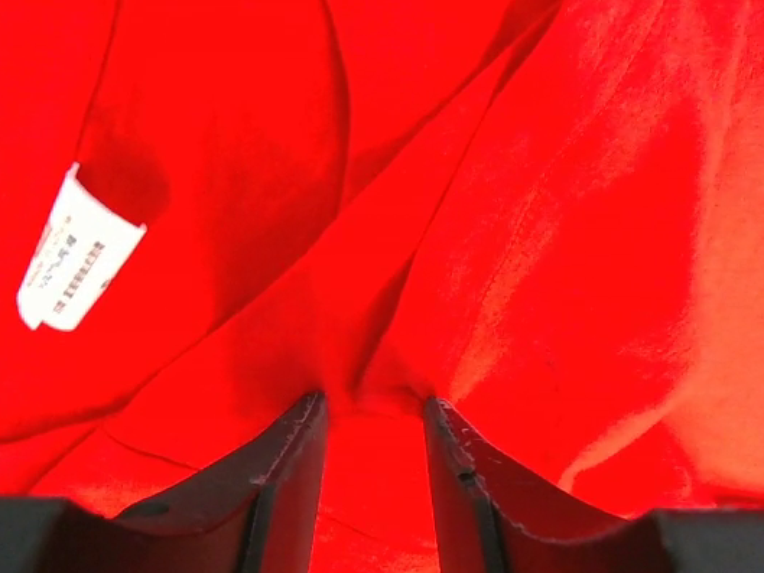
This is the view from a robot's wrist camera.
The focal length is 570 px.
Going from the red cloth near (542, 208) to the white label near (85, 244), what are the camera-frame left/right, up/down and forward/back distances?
9.6 centimetres to the left / 1.5 centimetres down / 3.6 centimetres back

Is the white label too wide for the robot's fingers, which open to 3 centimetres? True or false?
false

